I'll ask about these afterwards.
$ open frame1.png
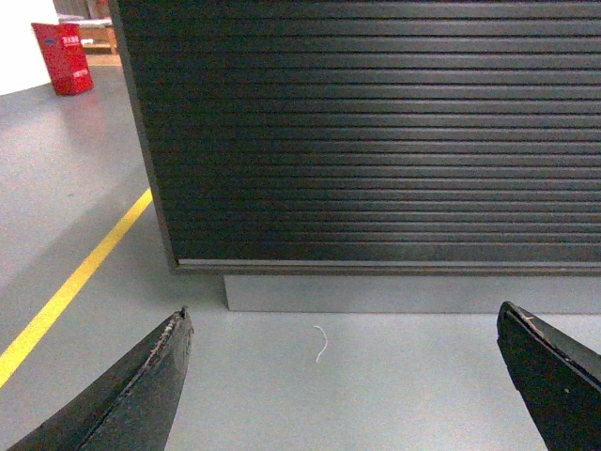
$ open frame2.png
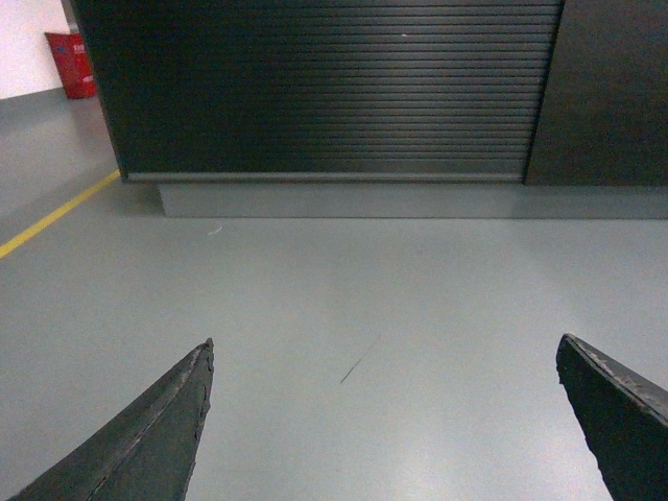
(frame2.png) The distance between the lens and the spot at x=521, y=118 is 1234 mm.
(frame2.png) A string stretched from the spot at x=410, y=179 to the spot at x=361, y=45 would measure 427 mm.
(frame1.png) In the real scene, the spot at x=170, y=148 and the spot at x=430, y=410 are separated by 666 mm, point to point.
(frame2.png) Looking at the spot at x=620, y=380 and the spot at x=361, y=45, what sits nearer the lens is the spot at x=620, y=380.
